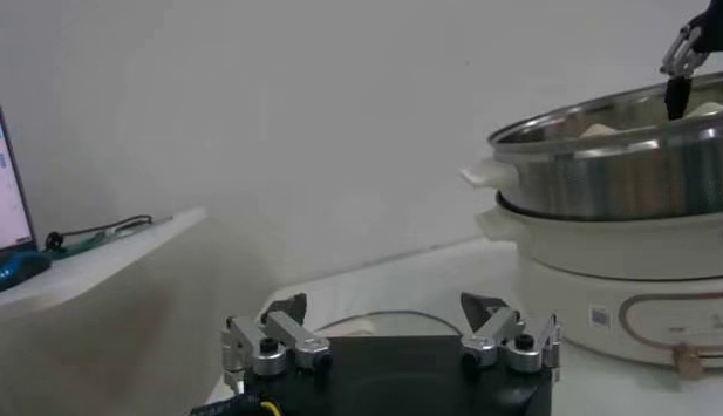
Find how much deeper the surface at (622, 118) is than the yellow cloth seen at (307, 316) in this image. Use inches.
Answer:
Not in this picture.
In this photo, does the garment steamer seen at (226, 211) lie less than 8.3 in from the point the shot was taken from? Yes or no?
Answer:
Garment steamer not visible.
Find the steamer and give the pixel.
Answer:
(607, 166)
